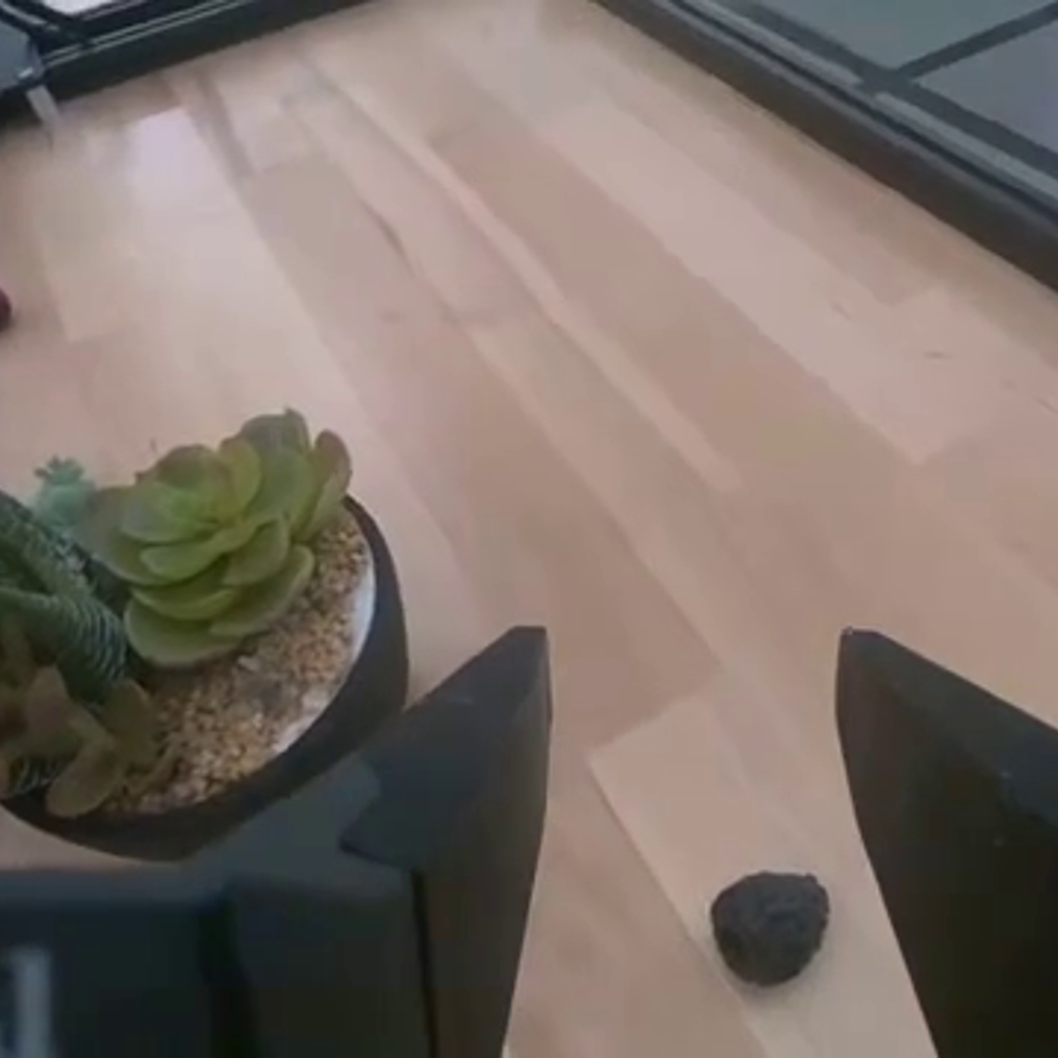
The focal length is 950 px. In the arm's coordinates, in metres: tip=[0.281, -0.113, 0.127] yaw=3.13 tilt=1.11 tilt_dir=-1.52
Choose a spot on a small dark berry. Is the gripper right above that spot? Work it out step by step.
Small dark berry: pixel (771, 924)
Where the gripper would land: (738, 1033)
Gap right in the image ≈ 0.009 m
Gap up in the image ≈ 0.018 m
Image right, in the arm's axes = (cos(yaw), sin(yaw)) = (cos(3.13), sin(3.13)) = (-1.000, 0.012)
Image up, in the arm's axes = (-sin(yaw), cos(yaw)) = (-0.012, -1.000)
Move = gap right × image right + gap up × image up = 0.009 × (-1.000, 0.012) + 0.018 × (-0.012, -1.000) = (-0.009, -0.018) m
New position = tip + move = (0.281, -0.113) + (-0.009, -0.018) = (0.272, -0.131) m
Length of the move = √((-0.009)² + (-0.018)²) = 0.02012 m
Lined up (within 0.02 m)? 0.02012 ≥ 0.02, so no
